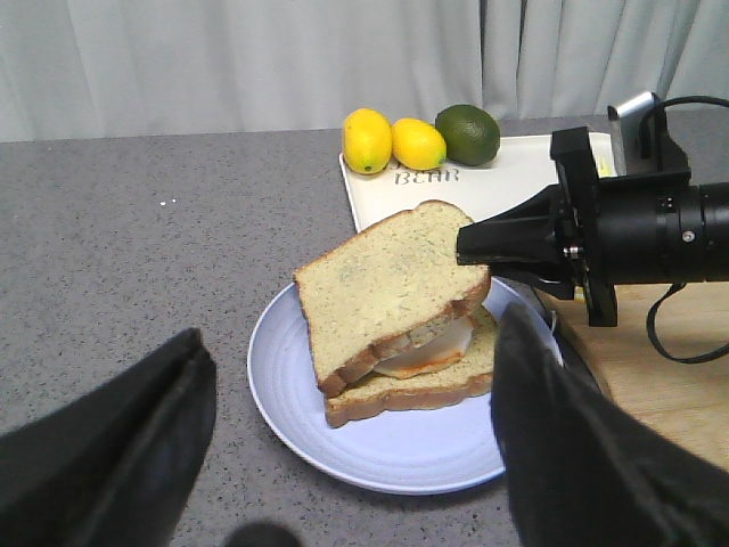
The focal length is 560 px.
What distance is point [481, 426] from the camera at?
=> 0.386 m
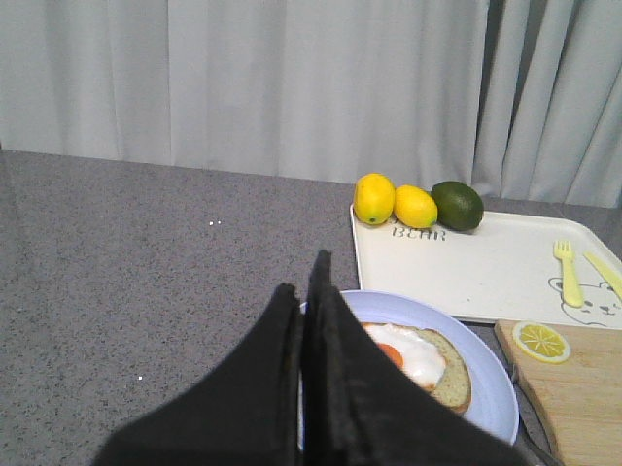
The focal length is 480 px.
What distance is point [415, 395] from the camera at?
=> 0.072 m
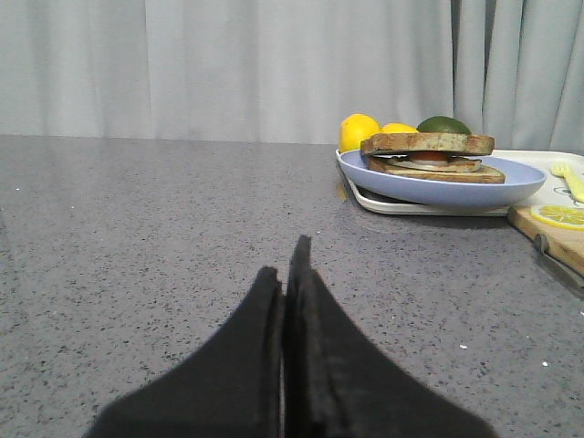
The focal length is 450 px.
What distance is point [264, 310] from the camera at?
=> 0.095 m
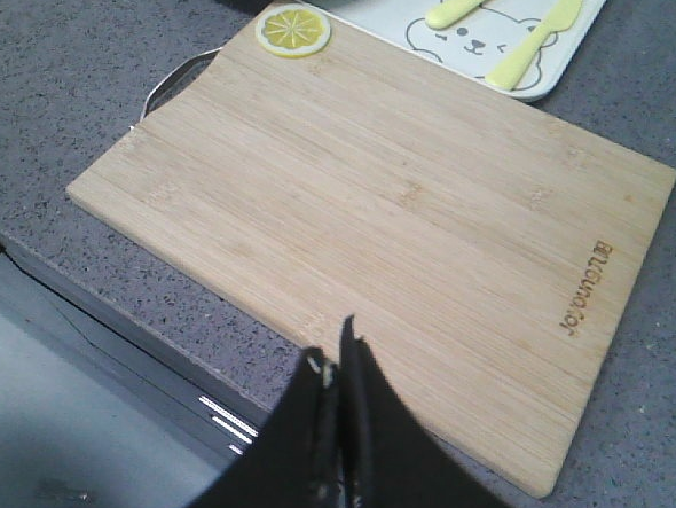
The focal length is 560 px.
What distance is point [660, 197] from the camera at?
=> 0.374 m
